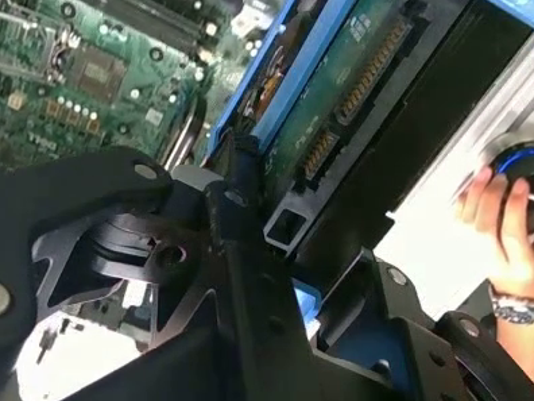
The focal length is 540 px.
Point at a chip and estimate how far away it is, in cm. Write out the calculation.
Position in the image: (99, 70)
Endpoints: (74, 62), (119, 84)
Size in pixels = √((119 - 74)² + (84 - 62)²) = 50 px
Actual size ≈ 4.0 cm
Depth = focal length × actual size / size in pixels = 540 × 4.0 / 50 = 43.2 cm
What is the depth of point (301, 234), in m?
0.130
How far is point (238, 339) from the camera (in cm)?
7.6
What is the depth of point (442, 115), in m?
0.114
